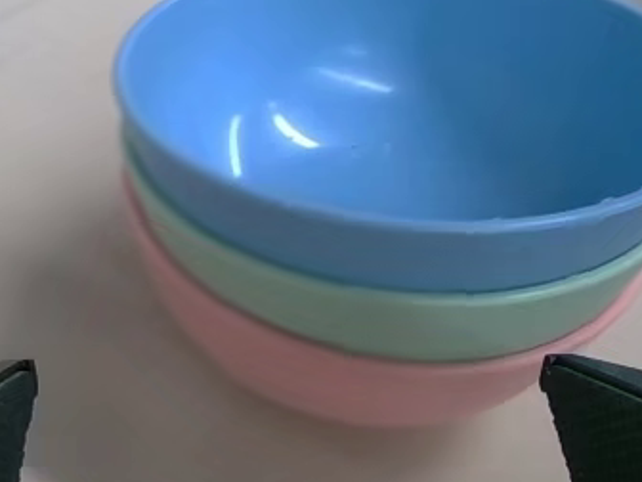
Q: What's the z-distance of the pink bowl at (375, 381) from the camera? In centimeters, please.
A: Approximately 15.4 centimetres.
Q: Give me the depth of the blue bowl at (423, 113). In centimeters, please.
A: Approximately 23.6 centimetres.
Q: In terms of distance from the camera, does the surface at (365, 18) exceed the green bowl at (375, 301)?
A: Yes.
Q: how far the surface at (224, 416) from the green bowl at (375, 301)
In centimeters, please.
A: Approximately 6.7 centimetres.
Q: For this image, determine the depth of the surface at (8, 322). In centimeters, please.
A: Approximately 20.3 centimetres.
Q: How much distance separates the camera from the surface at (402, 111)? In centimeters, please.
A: Approximately 23.7 centimetres.
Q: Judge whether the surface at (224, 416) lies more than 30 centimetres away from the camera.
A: No.
